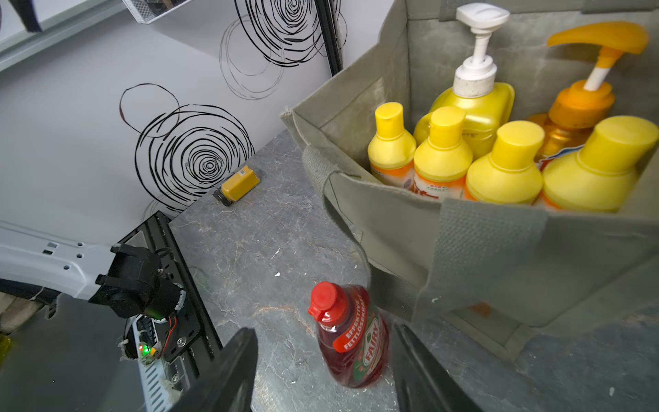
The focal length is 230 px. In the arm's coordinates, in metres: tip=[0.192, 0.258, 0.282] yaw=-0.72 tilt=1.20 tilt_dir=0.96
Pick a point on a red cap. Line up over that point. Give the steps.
Red cap: pixel (328, 295)
Where the gripper would land: (381, 395)
Gap right in the picture: about -0.016 m
Gap up in the picture: about 0.042 m
Picture right, in the arm's axes = (cos(yaw), sin(yaw)) = (cos(-0.72), sin(-0.72)) = (0.752, -0.659)
Picture up, in the arm's axes = (-sin(yaw), cos(yaw)) = (0.659, 0.752)
Move = gap right * picture right + gap up * picture up = -0.016 * (0.752, -0.659) + 0.042 * (0.659, 0.752) = (0.016, 0.042) m
Goal = tip + move = (0.192, 0.258) + (0.016, 0.042) = (0.208, 0.300) m
Length of the move = sqrt(0.016^2 + 0.042^2) = 0.045 m
Lined up before moving (within 0.02 m)? 0.045 >= 0.02, so no
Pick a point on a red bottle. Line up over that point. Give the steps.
Red bottle: pixel (353, 333)
Where the gripper would land: (381, 395)
Gap right in the picture: about -0.005 m
Gap up in the picture: about 0.027 m
Picture right, in the arm's axes = (cos(yaw), sin(yaw)) = (cos(-0.72), sin(-0.72)) = (0.752, -0.659)
Picture up, in the arm's axes = (-sin(yaw), cos(yaw)) = (0.659, 0.752)
Move = gap right * picture right + gap up * picture up = -0.005 * (0.752, -0.659) + 0.027 * (0.659, 0.752) = (0.014, 0.024) m
Goal = tip + move = (0.192, 0.258) + (0.014, 0.024) = (0.206, 0.282) m
Length of the move = sqrt(0.014^2 + 0.024^2) = 0.028 m
Lined up before moving (within 0.02 m)? 0.028 >= 0.02, so no
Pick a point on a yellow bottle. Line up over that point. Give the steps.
Yellow bottle: pixel (591, 179)
Where the gripper would land: (381, 395)
Gap right in the picture: about 0.182 m
Gap up in the picture: about 0.099 m
Picture right, in the arm's axes = (cos(yaw), sin(yaw)) = (cos(-0.72), sin(-0.72)) = (0.752, -0.659)
Picture up, in the arm's axes = (-sin(yaw), cos(yaw)) = (0.659, 0.752)
Move = gap right * picture right + gap up * picture up = 0.182 * (0.752, -0.659) + 0.099 * (0.659, 0.752) = (0.202, -0.045) m
Goal = tip + move = (0.192, 0.258) + (0.202, -0.045) = (0.394, 0.213) m
Length of the move = sqrt(0.202^2 + (-0.045)^2) = 0.207 m
Lined up before moving (within 0.02 m)? 0.207 >= 0.02, so no
